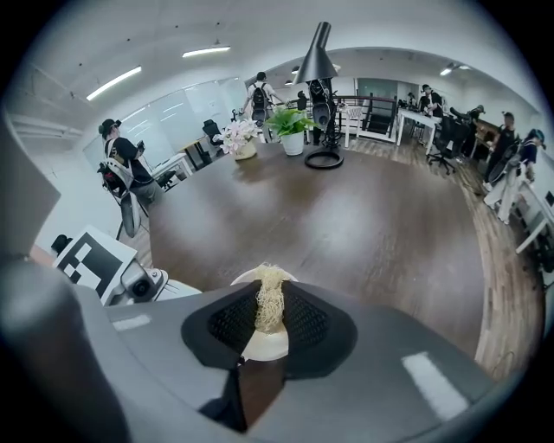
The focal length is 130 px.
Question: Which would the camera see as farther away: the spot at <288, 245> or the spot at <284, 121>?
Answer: The spot at <284, 121>

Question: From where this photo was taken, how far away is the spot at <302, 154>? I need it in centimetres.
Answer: 53.4 cm

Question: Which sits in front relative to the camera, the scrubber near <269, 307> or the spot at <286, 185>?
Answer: The scrubber near <269, 307>

